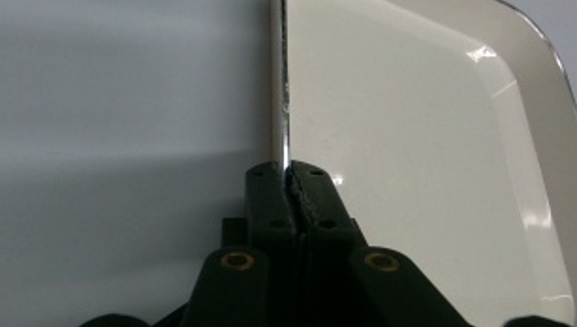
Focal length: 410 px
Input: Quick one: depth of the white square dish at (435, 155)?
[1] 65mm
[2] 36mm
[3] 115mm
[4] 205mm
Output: 4
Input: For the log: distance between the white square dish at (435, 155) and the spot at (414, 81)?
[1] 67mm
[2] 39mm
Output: 2
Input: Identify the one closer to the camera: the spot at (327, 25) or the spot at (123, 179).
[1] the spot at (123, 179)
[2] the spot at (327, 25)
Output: 1
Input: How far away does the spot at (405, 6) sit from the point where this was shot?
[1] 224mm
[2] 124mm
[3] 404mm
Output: 1
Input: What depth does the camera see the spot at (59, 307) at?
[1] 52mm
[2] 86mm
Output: 2
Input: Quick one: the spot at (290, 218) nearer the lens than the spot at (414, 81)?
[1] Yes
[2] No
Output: 1
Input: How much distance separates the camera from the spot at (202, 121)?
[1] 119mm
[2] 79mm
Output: 1
